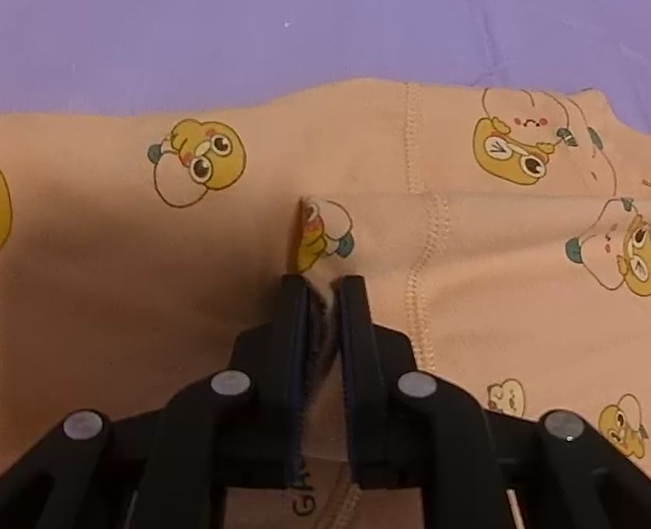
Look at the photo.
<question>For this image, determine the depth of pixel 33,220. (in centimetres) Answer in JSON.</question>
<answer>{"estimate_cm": 10.2}</answer>
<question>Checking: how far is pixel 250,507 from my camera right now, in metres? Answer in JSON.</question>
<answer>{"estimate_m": 0.097}</answer>
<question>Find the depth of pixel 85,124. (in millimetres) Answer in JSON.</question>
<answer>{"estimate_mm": 113}</answer>
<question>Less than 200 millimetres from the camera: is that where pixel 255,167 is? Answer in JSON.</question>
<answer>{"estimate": true}</answer>
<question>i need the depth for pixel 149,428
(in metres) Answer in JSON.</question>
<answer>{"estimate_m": 0.075}</answer>
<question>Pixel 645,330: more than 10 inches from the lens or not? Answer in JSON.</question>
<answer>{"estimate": false}</answer>
